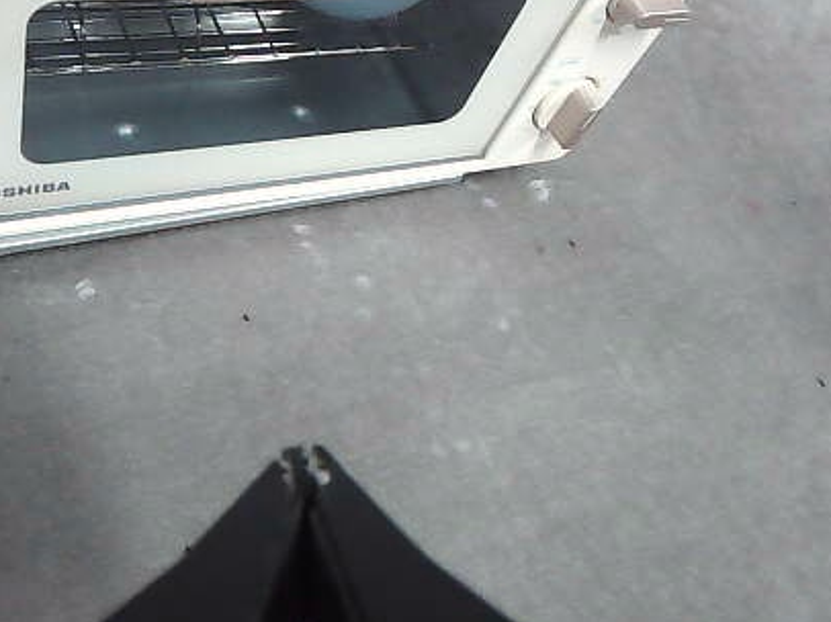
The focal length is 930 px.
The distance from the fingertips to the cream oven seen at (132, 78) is 0.281 m.
